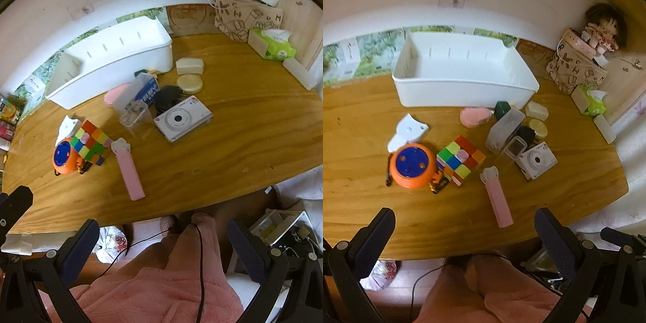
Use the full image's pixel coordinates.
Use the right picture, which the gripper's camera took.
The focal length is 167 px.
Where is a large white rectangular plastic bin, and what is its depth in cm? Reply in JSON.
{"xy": [463, 72], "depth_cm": 41.8}
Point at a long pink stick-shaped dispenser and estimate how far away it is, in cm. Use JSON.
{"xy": [496, 194], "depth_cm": 26.7}
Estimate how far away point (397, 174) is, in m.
0.24
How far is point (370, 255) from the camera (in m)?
0.07
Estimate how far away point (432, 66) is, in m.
0.41
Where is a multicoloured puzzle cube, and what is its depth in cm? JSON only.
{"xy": [461, 160], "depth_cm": 24.5}
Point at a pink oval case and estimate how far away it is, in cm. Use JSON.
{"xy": [475, 117], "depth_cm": 33.5}
